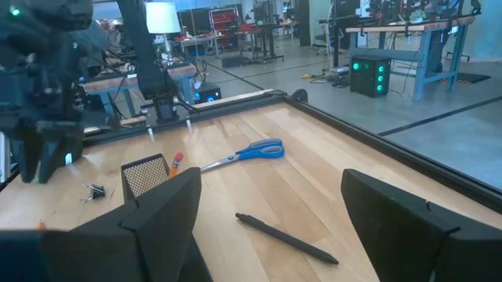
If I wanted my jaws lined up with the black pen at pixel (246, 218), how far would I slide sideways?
1.8 cm to the left
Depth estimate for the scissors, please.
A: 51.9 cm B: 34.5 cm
A
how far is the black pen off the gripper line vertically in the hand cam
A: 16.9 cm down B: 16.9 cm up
A
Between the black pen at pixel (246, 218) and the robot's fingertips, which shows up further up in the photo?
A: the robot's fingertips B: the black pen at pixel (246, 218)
A
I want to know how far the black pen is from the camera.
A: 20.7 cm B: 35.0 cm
B
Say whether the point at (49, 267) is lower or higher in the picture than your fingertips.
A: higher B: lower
B
